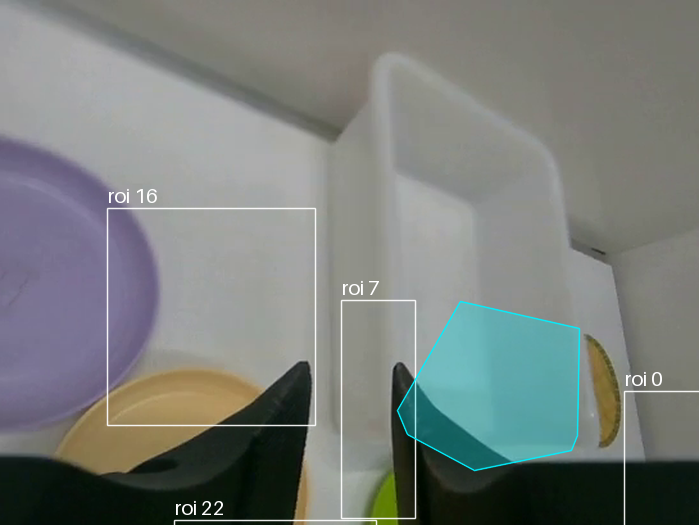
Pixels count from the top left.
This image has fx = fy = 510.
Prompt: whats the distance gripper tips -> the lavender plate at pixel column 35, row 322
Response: 0.298 m

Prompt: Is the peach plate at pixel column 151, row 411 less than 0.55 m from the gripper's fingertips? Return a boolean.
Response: True

